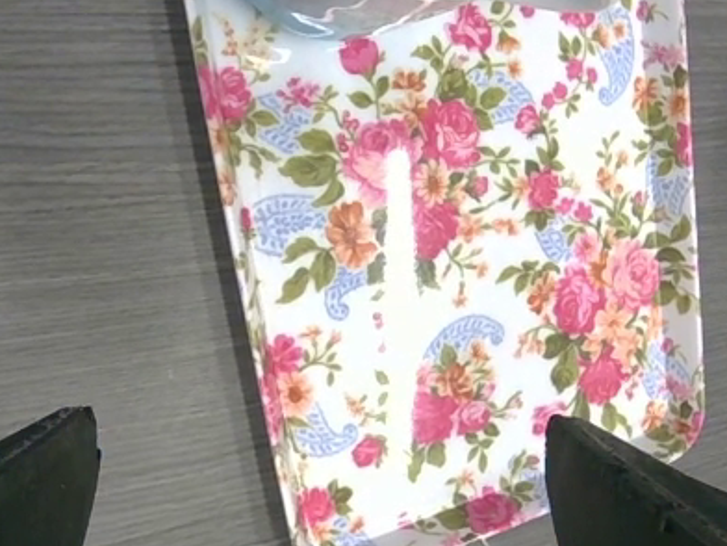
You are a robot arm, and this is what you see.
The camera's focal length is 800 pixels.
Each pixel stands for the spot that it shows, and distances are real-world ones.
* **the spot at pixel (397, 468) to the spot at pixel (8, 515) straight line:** 240 millimeters.
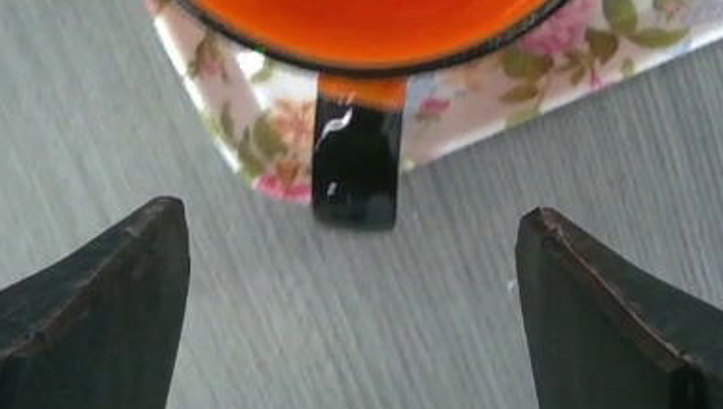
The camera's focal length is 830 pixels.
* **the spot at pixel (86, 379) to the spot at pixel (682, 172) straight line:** 167 millimeters.
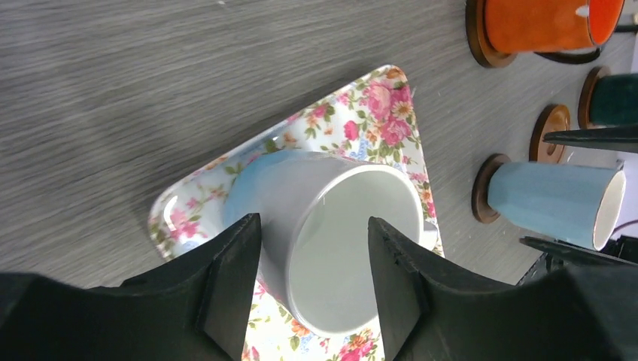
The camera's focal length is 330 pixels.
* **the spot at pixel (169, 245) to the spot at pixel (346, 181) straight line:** 107 millimeters.
